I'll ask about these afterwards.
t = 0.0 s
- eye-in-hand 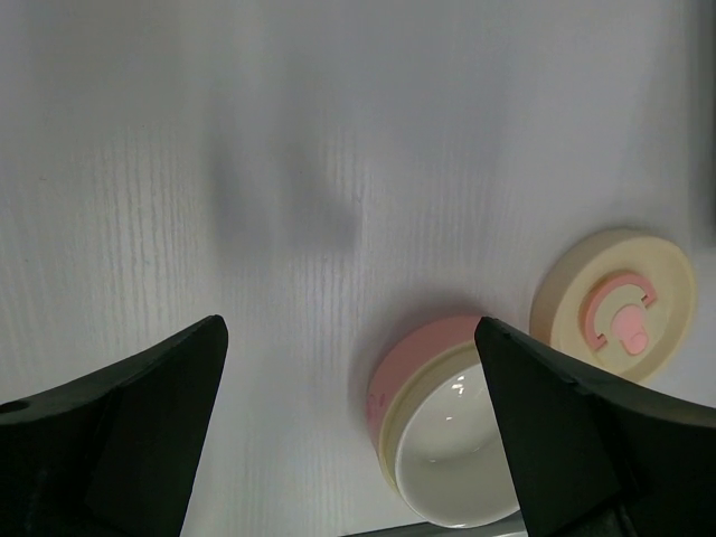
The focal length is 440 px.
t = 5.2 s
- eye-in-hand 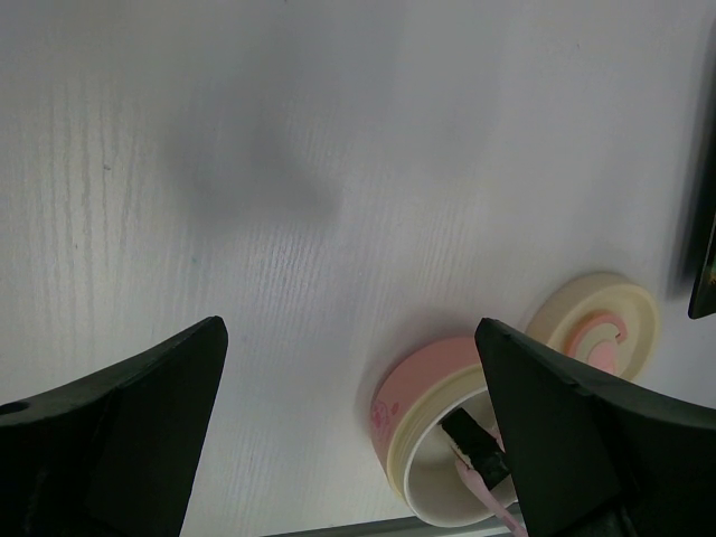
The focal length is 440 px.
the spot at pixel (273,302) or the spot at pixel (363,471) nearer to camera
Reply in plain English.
It looks like the spot at pixel (273,302) is nearer.
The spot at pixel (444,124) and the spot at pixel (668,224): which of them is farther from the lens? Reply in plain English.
Farther: the spot at pixel (668,224)
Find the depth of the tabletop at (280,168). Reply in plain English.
Estimated at 21.6 cm.
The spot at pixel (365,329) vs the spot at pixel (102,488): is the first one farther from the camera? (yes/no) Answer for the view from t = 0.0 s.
yes
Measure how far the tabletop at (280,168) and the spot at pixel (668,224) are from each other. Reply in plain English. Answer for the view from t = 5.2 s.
Around 29.1 cm, point to point.
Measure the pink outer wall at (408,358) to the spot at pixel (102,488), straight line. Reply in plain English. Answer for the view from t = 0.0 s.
Roughly 17.7 cm.
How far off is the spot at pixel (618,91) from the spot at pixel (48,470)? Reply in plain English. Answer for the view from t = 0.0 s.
That's roughly 30.3 cm.
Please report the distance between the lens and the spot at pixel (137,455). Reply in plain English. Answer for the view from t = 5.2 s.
Roughly 8.8 cm from the viewpoint.
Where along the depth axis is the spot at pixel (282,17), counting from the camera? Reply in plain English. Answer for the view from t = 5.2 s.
Roughly 19.3 cm from the viewpoint.
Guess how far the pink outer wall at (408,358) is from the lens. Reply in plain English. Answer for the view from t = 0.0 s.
That's 23.8 cm.
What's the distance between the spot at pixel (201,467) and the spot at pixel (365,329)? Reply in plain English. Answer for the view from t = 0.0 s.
Around 12.6 cm, point to point.
